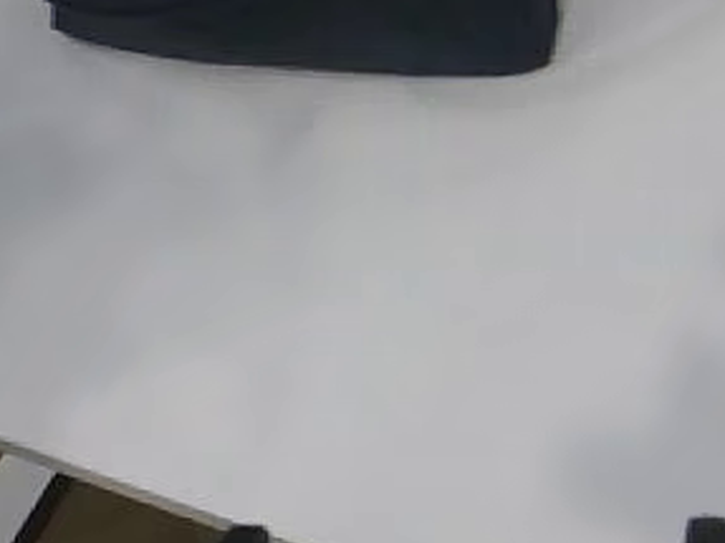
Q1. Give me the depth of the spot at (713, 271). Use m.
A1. 0.480

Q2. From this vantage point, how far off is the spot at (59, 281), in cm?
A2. 52.3

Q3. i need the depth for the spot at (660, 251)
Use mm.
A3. 490

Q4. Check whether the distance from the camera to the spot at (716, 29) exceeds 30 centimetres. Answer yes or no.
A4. yes

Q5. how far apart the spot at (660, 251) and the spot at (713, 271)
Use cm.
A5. 2.3

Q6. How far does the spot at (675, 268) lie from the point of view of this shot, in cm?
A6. 48.4

